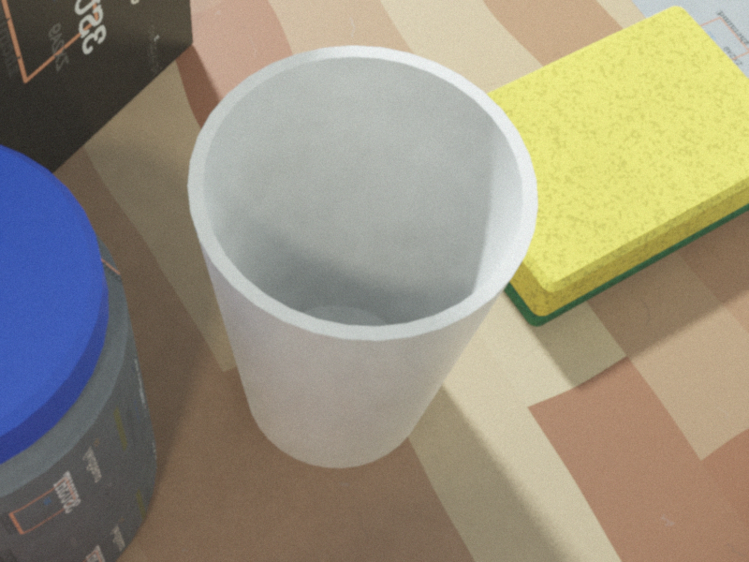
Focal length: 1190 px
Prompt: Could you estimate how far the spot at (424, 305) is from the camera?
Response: 32.0cm

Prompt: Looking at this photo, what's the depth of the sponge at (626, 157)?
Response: 35.1cm

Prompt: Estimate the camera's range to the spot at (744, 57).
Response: 150.8cm

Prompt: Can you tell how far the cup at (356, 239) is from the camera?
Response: 31.7cm

